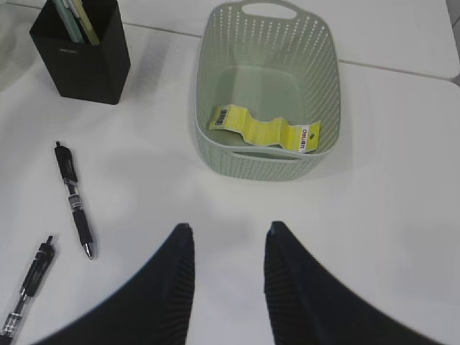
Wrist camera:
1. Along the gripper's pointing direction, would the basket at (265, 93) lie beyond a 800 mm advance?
No.
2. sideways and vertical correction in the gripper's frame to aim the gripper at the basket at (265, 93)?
Right 58 mm, then down 46 mm.
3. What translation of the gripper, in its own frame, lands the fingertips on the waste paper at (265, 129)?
Right 53 mm, then down 79 mm, then forward 322 mm.
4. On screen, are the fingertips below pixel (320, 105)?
Yes.
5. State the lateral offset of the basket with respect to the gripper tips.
Right 58 mm.
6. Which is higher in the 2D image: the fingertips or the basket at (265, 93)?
The basket at (265, 93).
